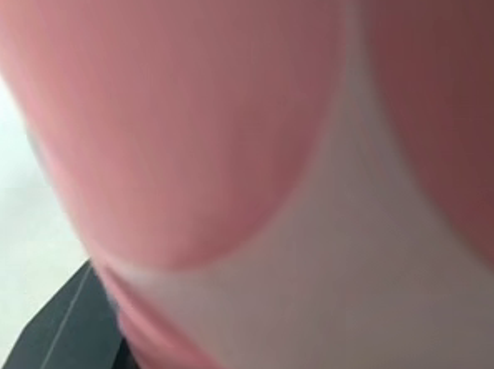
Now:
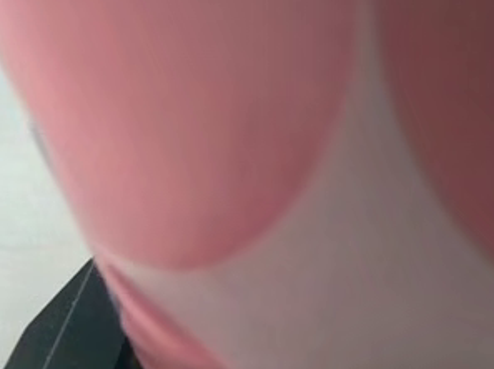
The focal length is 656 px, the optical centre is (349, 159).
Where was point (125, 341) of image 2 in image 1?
on the gripper
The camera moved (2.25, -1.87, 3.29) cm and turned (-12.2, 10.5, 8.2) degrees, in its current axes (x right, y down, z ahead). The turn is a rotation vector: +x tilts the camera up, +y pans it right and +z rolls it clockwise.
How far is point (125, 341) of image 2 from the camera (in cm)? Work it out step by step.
Same point in image 1: it moves with the camera, so can't triangulate
Depth ≈ 6.3 cm
